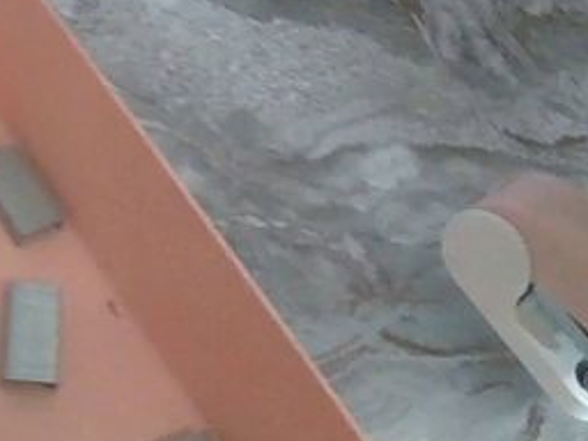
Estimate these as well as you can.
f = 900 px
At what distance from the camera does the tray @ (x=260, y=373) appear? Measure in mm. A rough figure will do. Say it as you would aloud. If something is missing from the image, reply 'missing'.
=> one hundred ninety-seven millimetres
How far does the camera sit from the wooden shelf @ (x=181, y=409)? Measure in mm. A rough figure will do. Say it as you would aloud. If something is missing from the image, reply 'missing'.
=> missing
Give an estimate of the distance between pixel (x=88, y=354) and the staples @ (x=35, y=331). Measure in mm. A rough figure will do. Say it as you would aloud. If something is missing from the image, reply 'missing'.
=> fifteen millimetres
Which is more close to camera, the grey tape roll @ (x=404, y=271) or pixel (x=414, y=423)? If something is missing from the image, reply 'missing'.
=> missing
